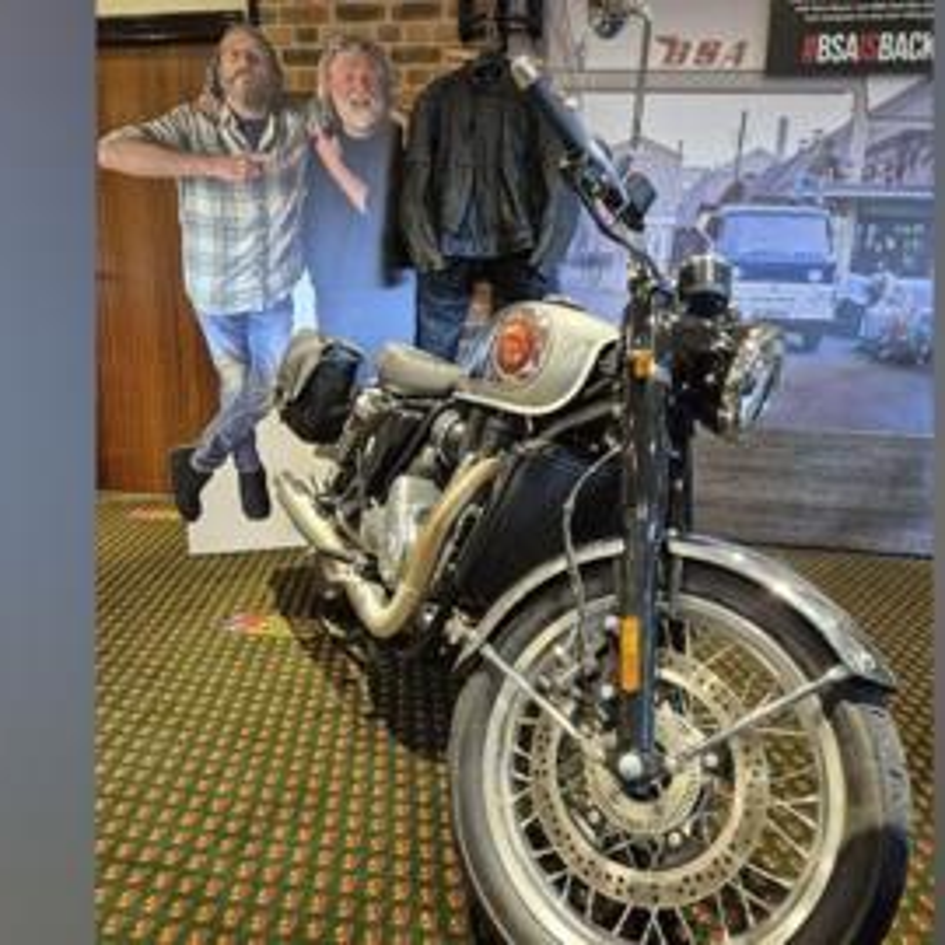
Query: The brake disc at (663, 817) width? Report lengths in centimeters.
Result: approximately 32.6 centimeters
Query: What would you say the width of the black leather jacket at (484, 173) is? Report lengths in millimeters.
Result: approximately 537 millimeters
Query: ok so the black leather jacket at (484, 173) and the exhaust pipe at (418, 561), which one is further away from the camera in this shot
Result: the black leather jacket
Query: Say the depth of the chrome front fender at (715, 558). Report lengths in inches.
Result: approximately 78.0 inches
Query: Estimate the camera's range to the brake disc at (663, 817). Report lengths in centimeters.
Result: approximately 198.8 centimeters
